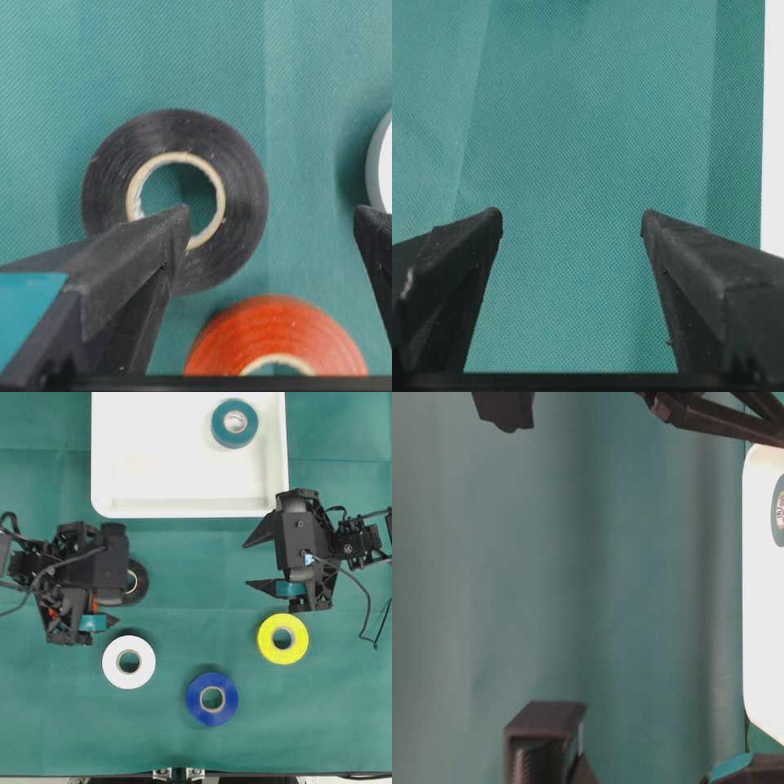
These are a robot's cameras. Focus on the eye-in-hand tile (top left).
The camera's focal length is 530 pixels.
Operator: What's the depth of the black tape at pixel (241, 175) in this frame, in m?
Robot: 0.200 meters.
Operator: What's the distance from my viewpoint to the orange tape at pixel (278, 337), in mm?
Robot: 201 millimeters.
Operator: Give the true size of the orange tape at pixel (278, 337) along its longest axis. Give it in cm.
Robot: 5.8 centimeters.
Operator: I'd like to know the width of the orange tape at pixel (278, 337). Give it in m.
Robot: 0.027 meters.
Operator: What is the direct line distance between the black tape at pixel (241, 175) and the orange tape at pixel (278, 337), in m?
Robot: 0.063 meters.
